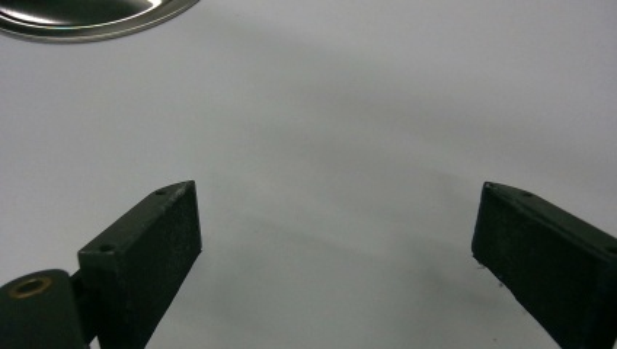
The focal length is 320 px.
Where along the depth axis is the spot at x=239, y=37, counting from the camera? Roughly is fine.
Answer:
About 16 cm.
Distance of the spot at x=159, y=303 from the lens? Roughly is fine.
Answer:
About 7 cm.
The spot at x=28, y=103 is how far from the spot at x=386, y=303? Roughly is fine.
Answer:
About 17 cm.
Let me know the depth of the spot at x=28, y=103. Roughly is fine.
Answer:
About 14 cm.
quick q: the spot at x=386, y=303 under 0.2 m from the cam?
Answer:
Yes.
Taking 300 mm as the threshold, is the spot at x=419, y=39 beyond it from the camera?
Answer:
No.
